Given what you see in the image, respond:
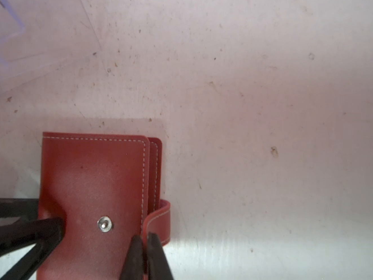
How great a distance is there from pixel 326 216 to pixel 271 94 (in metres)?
0.09

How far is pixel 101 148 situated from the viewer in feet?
0.36

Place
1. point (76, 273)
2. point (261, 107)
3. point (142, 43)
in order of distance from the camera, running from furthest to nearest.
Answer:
point (261, 107) > point (142, 43) > point (76, 273)

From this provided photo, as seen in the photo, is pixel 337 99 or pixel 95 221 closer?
pixel 95 221

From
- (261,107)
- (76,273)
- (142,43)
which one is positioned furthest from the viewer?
(261,107)

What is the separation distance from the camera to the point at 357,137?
170mm

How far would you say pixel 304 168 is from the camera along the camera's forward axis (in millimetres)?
161

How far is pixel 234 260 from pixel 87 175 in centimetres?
11.9

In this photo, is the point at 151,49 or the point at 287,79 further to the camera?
the point at 287,79

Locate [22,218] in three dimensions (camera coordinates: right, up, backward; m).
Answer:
(-0.106, -0.048, -0.104)

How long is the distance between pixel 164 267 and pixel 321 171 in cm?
14.0

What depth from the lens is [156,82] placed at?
13.5 cm

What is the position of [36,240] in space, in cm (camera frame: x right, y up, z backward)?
(-8.2, -5.2, -8.9)

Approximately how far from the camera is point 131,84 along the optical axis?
13.0 centimetres

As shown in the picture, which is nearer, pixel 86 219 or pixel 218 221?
pixel 86 219

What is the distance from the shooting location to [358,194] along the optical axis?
6.70 inches

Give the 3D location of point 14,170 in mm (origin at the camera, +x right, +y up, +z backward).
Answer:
(-122, -21, -112)

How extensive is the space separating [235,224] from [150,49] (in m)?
0.13

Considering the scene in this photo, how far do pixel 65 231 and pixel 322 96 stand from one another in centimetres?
19.7

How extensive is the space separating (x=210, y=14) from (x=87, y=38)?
3.57 inches

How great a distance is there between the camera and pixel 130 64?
0.426 ft

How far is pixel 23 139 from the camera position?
0.371ft

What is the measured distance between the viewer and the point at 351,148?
0.17 m
